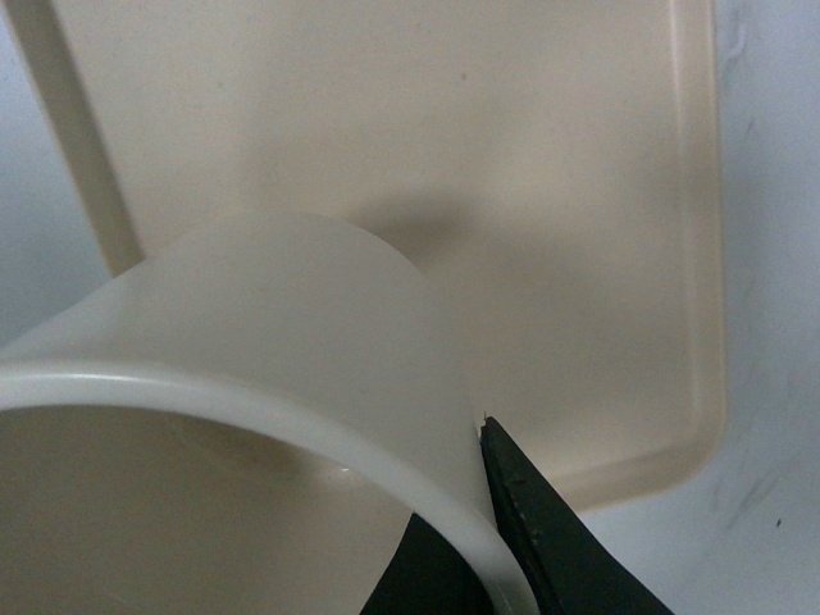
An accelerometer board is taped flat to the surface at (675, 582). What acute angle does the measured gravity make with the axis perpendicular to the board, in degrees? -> 0°
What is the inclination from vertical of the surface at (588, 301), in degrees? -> 89°
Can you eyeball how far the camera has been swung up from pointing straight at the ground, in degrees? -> 15°
